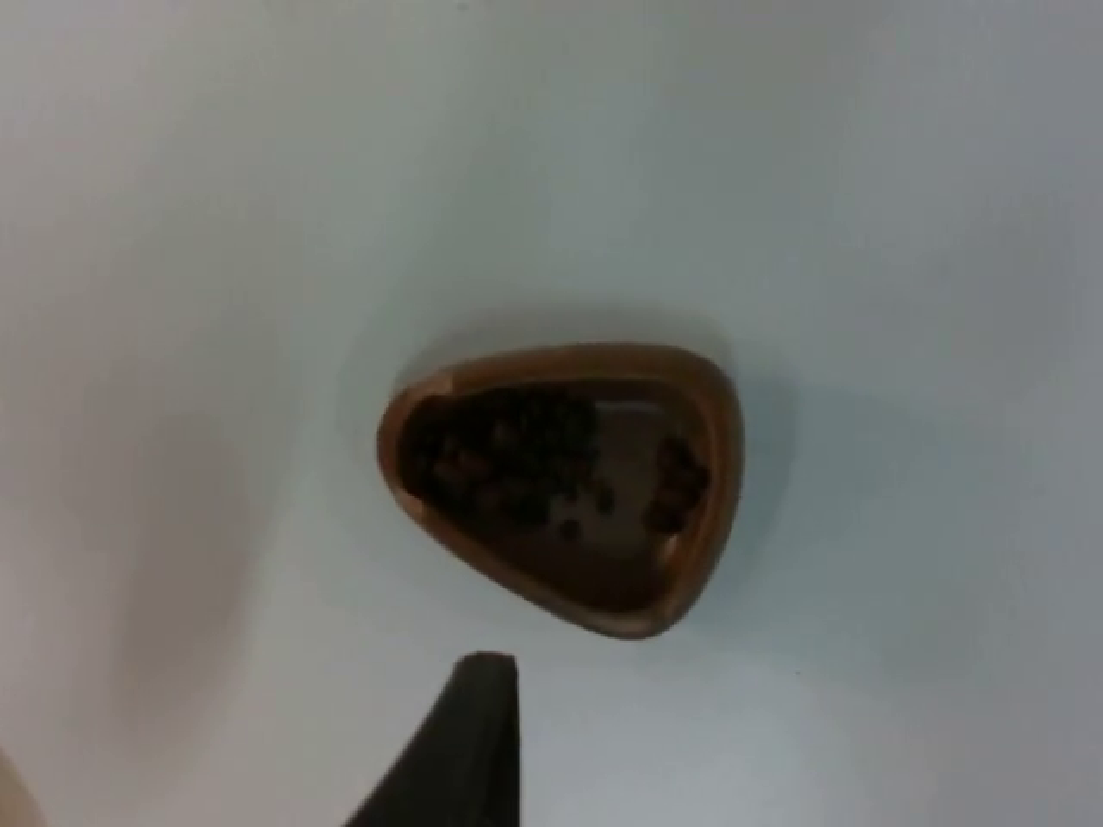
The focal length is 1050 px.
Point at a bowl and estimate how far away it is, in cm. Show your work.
Position in the image: (617, 578)
Edges: (392, 491), (738, 491)
Size in the image = 738 - 392 = 346 px
True size ≈ 9.1 cm
Depth = focal length · true size / size in the image = 1050 · 9.1 / 346 = 27.6 cm
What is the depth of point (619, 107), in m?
0.289
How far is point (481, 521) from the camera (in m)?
0.283
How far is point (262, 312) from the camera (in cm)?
29.9
